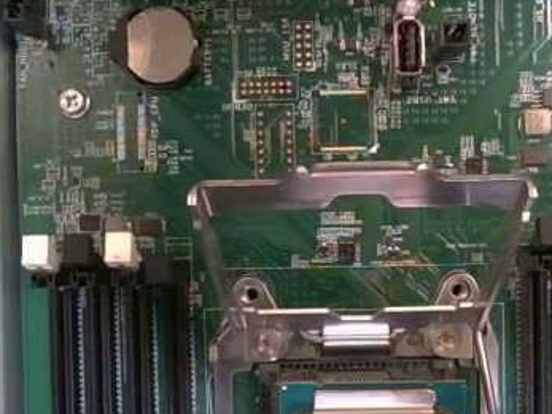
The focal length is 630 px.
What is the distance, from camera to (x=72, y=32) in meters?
0.178

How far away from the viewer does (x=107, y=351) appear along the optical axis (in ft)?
0.548

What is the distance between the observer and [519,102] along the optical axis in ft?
0.543

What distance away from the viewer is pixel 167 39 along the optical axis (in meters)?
0.171

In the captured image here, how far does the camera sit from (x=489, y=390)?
154mm

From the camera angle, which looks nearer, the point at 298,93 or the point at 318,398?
the point at 318,398

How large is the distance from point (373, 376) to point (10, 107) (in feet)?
0.395

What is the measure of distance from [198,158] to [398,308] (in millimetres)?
67

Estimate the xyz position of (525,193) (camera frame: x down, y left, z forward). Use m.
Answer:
(-0.002, -0.044, 0.108)

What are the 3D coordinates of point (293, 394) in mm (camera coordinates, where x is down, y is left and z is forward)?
(44, -4, 145)

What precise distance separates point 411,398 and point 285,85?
0.088 metres

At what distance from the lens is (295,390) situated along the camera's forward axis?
0.145 meters

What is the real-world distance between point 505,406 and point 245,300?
0.075m

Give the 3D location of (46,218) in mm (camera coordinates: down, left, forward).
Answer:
(4, 62, 175)

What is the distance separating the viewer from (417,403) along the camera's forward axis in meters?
0.140

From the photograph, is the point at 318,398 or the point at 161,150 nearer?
the point at 318,398

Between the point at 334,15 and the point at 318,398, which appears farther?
the point at 334,15

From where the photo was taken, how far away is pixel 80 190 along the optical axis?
0.175 metres

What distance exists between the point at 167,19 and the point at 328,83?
45 millimetres

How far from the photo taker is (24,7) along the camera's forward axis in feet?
0.561

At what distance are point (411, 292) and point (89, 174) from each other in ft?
0.303
